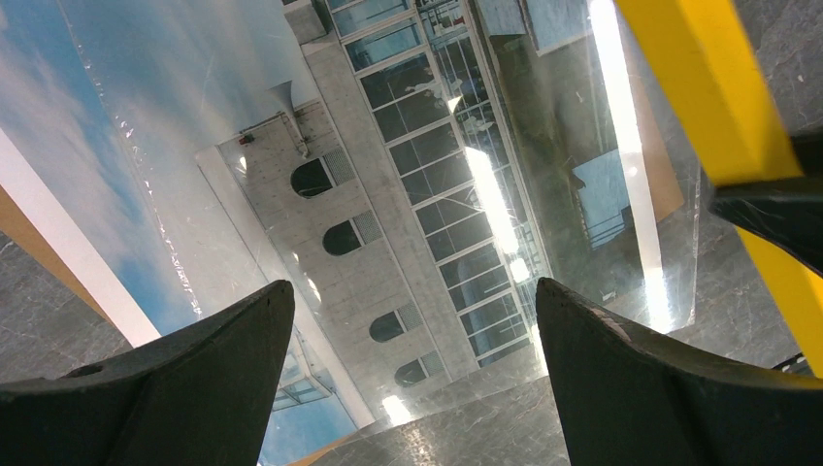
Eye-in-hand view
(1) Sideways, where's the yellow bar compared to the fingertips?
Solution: 8.8 cm to the right
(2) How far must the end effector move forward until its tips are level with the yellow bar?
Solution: 5.1 cm
